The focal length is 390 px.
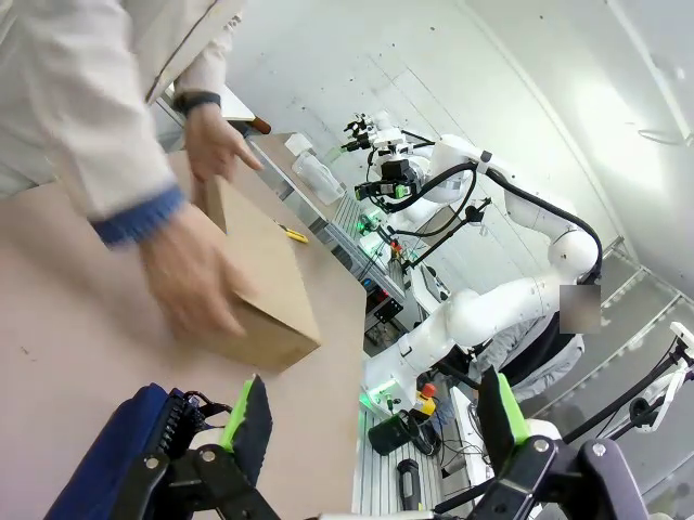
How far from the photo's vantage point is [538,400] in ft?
9.748

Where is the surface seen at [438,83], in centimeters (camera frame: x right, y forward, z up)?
(75.7, 298.8, 152.5)

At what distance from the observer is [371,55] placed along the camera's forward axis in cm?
291.6

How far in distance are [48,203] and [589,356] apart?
3.547m

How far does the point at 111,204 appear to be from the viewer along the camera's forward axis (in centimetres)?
30.5

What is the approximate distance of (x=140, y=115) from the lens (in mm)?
304

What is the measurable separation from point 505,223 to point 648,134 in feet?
5.720

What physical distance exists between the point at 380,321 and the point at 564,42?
2.186 meters

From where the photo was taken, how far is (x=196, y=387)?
16.63 inches

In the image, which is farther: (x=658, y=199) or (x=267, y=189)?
(x=658, y=199)

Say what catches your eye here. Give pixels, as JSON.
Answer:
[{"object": "box", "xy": [261, 276]}]

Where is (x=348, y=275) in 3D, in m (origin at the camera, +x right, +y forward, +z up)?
(0.001, 1.122, -0.028)

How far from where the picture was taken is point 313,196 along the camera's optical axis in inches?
78.08

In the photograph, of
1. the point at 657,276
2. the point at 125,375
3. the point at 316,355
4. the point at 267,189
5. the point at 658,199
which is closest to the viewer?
the point at 125,375

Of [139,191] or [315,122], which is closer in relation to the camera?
[139,191]

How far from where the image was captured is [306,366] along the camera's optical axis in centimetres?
64.2

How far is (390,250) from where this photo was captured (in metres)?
2.172

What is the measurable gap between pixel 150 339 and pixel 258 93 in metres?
3.085
